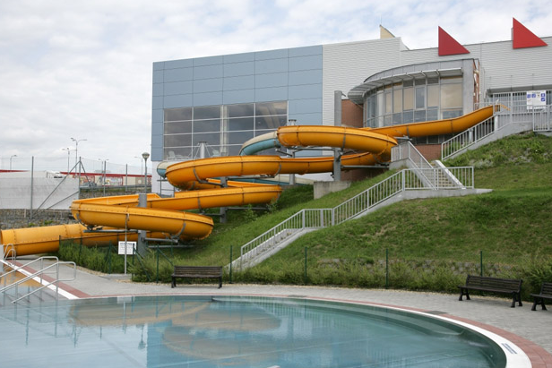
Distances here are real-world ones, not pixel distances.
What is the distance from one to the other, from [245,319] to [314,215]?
11.7m

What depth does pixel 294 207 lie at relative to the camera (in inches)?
1154

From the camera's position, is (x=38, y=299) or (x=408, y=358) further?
(x=38, y=299)

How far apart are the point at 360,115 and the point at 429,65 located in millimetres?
8593

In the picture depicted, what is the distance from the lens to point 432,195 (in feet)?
75.2

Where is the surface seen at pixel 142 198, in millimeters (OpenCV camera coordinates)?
(-6714, 718, 27623)

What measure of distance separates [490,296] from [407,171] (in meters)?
10.3

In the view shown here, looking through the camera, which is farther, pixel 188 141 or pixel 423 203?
pixel 188 141

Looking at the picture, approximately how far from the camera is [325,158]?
33.6m

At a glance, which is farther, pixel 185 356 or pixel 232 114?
pixel 232 114

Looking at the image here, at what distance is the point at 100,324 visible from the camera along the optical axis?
1221 centimetres

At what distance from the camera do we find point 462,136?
3277cm

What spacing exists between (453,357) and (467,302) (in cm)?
661

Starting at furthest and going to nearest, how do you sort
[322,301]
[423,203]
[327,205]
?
[327,205]
[423,203]
[322,301]

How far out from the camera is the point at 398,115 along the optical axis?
118ft

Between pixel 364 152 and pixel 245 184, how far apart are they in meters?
7.55

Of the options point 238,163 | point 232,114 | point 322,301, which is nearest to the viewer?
point 322,301

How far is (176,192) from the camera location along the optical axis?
1197 inches

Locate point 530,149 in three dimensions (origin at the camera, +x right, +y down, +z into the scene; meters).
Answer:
(12.52, -1.72, 27.20)

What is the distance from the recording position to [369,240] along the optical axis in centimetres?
2088

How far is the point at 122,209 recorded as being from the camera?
25.4 meters

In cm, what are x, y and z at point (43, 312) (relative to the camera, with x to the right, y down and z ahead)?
(-583, 321, 1383)

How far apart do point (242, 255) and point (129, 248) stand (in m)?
4.50
